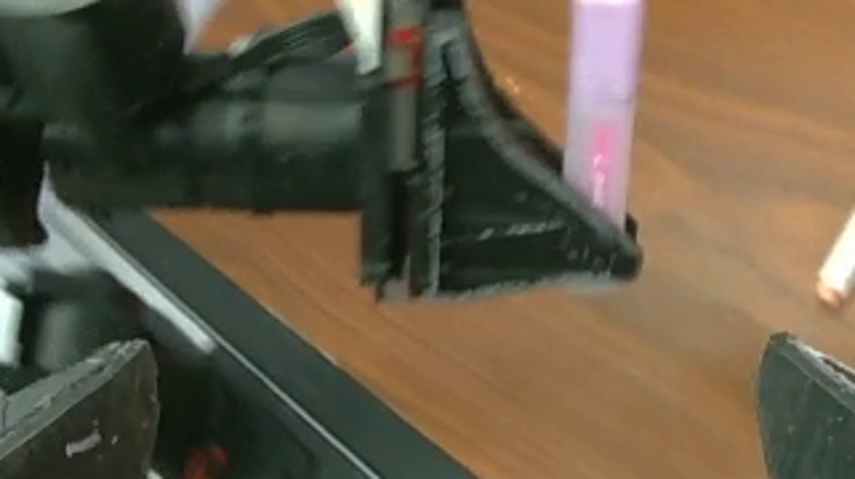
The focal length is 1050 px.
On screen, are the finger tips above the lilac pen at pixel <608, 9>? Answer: no
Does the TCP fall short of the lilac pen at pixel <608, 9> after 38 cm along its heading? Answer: no
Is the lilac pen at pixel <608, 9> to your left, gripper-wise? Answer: no
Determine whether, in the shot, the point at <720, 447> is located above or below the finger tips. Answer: below
